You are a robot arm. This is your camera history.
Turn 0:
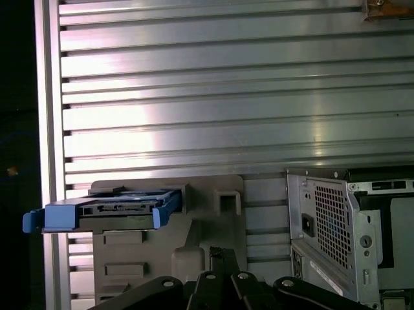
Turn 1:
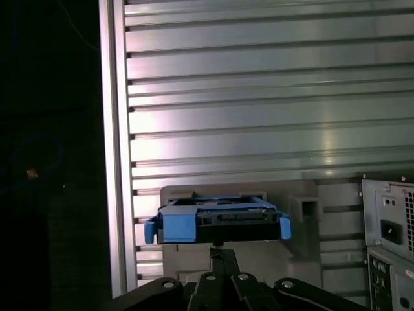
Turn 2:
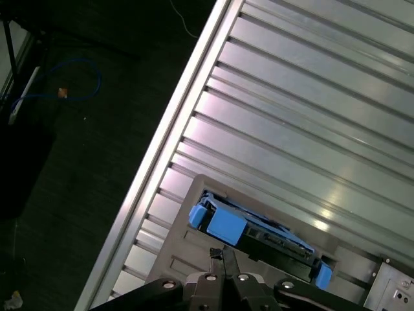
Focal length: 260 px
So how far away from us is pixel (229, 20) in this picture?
367 millimeters.
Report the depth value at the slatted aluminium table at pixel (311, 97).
362 millimeters.
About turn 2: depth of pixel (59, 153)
1194 millimeters.
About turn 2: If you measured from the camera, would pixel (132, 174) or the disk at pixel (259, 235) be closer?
The disk at pixel (259, 235).
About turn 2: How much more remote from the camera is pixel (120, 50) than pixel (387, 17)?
832 millimeters.
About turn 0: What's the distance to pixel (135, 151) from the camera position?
373 millimeters.
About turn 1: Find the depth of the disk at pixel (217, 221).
208 millimeters.
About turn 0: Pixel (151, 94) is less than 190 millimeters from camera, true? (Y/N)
N.
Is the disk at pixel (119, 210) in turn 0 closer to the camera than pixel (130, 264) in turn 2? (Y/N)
Y.
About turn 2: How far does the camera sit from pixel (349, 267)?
353 millimeters.
